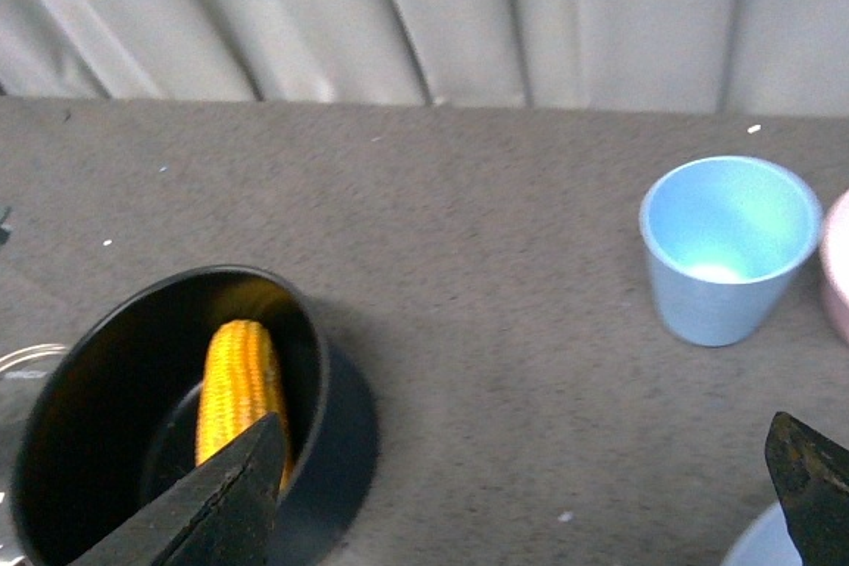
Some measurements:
Ignoring sideways offset, the corn is ahead of the fingertips along the tool axis by 195 millimetres.
The corn is positioned to the gripper's left.
